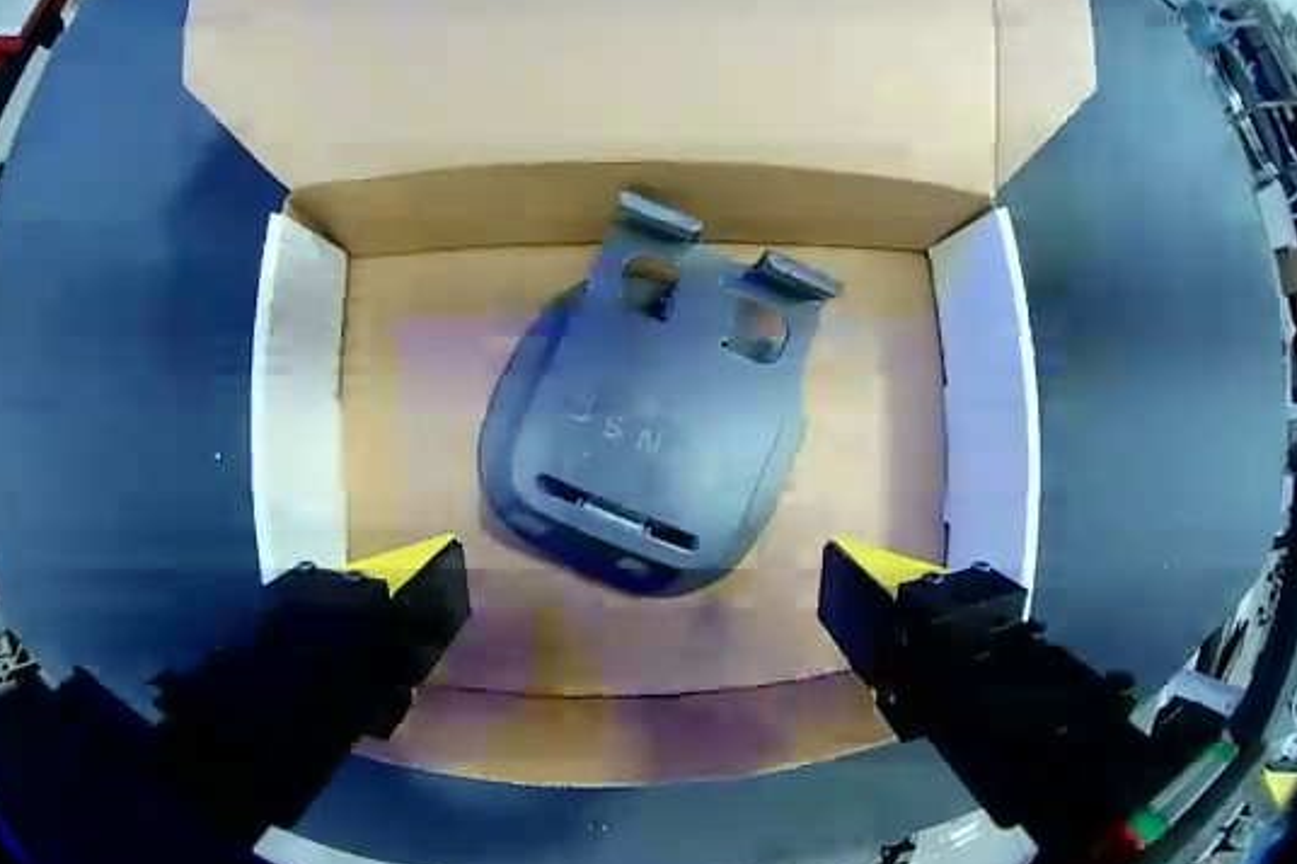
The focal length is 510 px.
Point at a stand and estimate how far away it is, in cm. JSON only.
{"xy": [644, 410], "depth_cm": 11.4}
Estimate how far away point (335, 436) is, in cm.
12.7
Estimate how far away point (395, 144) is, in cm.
9.7
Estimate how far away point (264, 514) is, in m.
0.093
